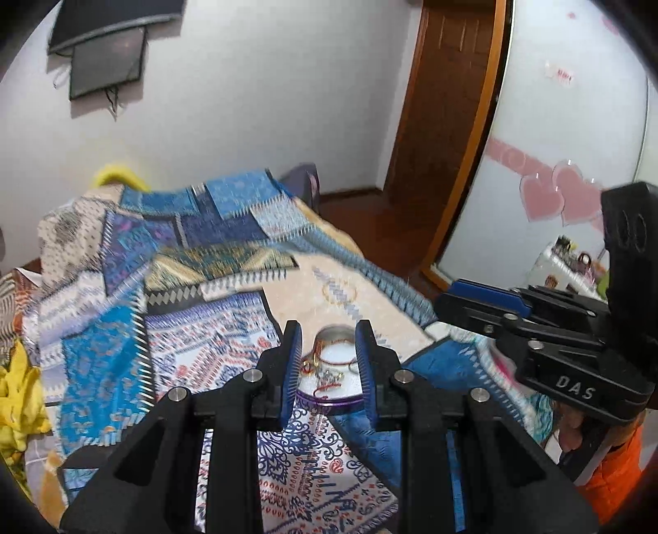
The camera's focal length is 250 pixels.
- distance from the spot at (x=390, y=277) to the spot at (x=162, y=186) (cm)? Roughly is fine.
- approximately 129 centimeters
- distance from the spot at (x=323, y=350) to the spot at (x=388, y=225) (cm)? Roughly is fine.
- approximately 170 centimeters
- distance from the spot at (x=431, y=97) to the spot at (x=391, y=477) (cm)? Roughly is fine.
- approximately 209 centimeters
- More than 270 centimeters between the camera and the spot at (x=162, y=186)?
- no
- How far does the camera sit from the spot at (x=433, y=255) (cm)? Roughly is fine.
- approximately 126 centimeters
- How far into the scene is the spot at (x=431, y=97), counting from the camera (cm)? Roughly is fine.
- approximately 148 centimeters
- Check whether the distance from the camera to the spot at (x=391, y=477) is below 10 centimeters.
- no
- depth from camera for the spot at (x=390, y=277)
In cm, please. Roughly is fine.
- approximately 44 centimeters
